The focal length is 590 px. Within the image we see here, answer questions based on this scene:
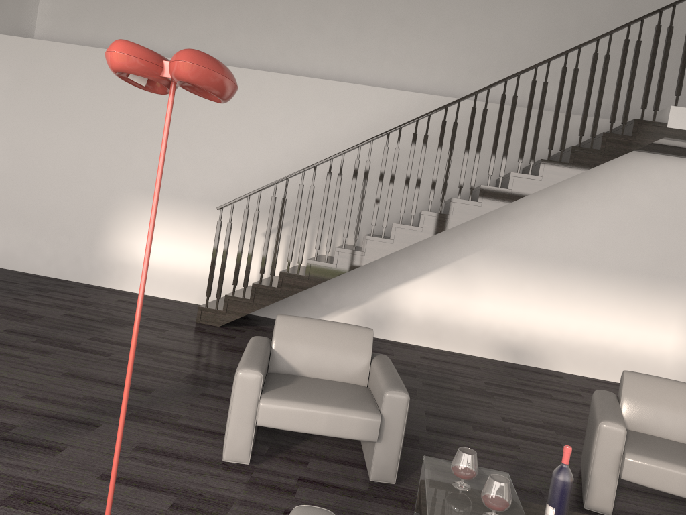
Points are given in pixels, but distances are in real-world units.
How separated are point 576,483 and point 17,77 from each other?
7.81m

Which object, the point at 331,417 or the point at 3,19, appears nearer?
the point at 331,417

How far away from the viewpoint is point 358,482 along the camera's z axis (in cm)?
322

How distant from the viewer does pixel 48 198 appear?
7.67 meters

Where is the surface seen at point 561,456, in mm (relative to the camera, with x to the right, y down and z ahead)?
(1527, 1547, 4145)

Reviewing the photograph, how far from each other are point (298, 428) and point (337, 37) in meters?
6.37

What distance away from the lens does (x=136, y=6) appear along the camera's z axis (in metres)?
8.54

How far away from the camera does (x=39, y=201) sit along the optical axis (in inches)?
303

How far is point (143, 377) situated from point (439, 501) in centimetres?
270

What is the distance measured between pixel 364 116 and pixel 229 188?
1.90 m

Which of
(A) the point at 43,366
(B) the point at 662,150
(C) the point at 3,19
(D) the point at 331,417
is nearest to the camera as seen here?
(D) the point at 331,417

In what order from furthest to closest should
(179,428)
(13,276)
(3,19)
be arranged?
1. (3,19)
2. (13,276)
3. (179,428)

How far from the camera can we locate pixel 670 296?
6850 millimetres

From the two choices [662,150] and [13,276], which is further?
[13,276]

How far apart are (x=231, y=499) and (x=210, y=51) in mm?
6947

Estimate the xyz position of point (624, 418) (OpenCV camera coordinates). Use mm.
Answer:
(1779, 1159, 3750)

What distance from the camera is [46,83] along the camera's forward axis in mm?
7647

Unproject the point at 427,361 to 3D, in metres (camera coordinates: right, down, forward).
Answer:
(0.92, 1.37, 6.42)

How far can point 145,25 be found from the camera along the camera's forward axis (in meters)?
8.53

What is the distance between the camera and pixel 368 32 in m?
8.18

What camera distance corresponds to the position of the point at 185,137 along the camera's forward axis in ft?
24.5

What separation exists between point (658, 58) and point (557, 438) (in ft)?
18.5

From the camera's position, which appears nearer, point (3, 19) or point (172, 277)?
point (172, 277)
